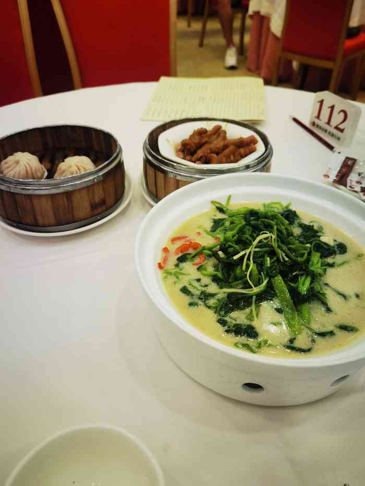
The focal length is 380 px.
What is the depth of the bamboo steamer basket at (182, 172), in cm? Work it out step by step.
Edges: (142, 177), (270, 142)
True size ≈ 18.8 cm
Apparent size = √((270 − 142)² + (177 − 142)²) = 133 px
Depth = focal length × true size ÷ apparent size = 380 × 18.8 ÷ 133 = 53.7 cm
